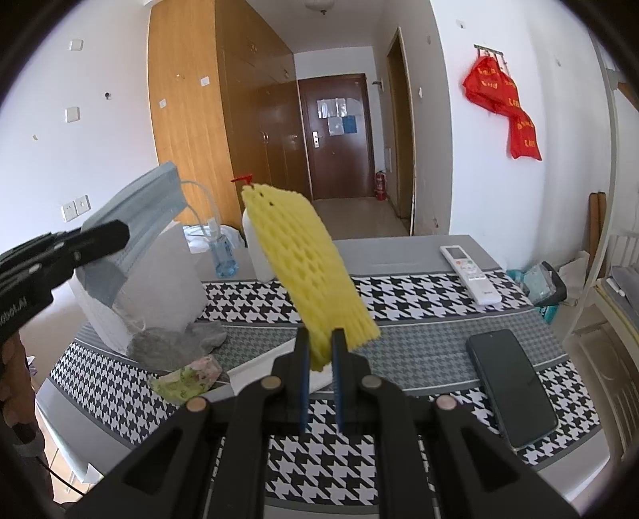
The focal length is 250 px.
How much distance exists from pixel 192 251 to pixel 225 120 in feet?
2.680

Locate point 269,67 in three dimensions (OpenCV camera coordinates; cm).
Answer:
(-50.5, -206.4, 178.8)

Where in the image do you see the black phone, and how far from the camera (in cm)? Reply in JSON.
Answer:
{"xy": [511, 383], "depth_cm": 18.7}

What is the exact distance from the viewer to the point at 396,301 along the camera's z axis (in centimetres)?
36.3

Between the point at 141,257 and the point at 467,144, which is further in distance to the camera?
the point at 467,144

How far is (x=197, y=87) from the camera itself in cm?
104.3

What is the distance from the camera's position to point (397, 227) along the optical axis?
8.387ft

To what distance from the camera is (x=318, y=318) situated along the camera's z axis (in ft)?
0.362

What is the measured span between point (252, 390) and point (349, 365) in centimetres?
3.7

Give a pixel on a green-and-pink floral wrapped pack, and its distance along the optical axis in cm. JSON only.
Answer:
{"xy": [187, 379], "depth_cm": 24.0}

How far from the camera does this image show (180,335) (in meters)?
0.329

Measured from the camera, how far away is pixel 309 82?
288.8 cm

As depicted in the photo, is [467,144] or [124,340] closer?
[124,340]

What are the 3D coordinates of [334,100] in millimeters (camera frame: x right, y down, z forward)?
(226, -2566, 3020)

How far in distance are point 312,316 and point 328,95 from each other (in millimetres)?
3923

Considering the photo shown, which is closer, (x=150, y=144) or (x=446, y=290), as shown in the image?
(x=446, y=290)

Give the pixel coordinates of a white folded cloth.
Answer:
[256, 374]

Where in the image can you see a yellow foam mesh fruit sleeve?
[307, 272]

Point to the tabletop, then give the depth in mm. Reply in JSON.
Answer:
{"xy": [419, 339], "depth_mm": 289}

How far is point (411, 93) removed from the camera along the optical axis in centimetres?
145.6

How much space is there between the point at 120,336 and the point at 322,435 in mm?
305

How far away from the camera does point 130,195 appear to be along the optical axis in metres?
0.119
